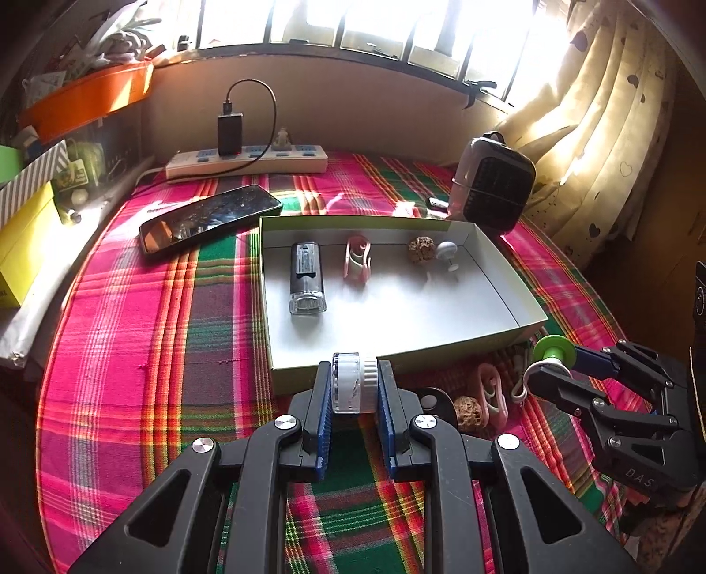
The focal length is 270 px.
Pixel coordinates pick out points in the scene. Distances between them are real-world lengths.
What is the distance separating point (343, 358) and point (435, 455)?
0.059 meters

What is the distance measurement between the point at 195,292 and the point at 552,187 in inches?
30.11

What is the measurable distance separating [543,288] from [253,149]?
484 mm

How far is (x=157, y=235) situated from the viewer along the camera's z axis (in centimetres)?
21.8

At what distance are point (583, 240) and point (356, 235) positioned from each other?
899 millimetres

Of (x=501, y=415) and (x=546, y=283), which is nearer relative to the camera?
(x=501, y=415)

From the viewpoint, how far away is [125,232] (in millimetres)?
227

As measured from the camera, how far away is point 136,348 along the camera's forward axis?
5.99 inches

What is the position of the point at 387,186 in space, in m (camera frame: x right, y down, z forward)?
(0.054, -0.179, 0.400)

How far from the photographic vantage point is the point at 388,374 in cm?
10.6

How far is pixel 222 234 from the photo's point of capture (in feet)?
0.816

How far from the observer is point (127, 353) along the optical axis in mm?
147

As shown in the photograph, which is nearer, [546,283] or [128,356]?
[128,356]

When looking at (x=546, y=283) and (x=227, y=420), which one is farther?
(x=546, y=283)

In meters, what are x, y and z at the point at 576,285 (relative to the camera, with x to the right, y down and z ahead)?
(0.380, -0.026, 0.346)

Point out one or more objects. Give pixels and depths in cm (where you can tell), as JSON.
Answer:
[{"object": "shallow box", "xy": [499, 270], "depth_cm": 26.2}, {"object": "clear-and-white cylinder", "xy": [353, 382]}, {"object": "plaid cloth", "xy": [133, 336], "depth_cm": 15.7}]

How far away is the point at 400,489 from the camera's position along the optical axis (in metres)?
0.132

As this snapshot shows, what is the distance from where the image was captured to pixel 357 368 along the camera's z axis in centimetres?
10.8
